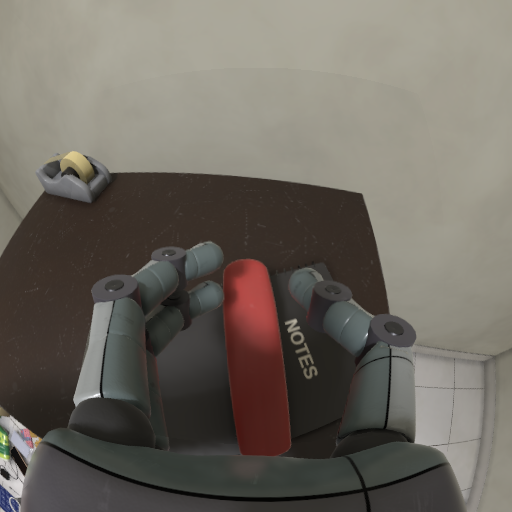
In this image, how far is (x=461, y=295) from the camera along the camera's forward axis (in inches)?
20.88

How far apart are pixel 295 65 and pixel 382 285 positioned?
31.7cm

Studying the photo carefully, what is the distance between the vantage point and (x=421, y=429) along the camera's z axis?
0.71 meters

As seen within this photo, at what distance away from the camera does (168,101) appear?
0.35m

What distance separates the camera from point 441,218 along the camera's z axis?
37.8 cm

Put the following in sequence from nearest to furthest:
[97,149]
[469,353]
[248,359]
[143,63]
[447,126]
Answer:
[248,359]
[447,126]
[143,63]
[97,149]
[469,353]

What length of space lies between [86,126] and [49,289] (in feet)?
1.46

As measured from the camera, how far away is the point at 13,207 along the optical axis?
1009 millimetres

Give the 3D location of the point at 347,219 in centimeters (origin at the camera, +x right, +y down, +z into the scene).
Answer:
(12.3, -4.9, 30.5)

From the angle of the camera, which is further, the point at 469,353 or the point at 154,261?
the point at 469,353

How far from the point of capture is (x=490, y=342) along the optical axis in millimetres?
697

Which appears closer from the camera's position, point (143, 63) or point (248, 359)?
point (248, 359)

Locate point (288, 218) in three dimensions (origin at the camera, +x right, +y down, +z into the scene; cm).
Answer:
(4.1, -4.7, 29.9)

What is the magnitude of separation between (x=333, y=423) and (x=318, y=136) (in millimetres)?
386

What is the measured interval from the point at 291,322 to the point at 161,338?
141mm

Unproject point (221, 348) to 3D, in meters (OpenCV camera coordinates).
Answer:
(-0.029, 0.079, 0.193)

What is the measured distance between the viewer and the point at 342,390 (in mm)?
174

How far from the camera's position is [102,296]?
0.215 ft

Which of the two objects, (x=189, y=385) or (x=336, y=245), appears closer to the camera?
(x=189, y=385)

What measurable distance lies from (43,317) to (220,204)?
0.27 metres

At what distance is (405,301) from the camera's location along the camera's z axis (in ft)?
2.09

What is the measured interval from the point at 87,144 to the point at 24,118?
0.34 metres

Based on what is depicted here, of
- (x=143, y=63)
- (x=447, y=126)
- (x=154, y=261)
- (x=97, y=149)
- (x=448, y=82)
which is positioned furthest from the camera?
(x=97, y=149)
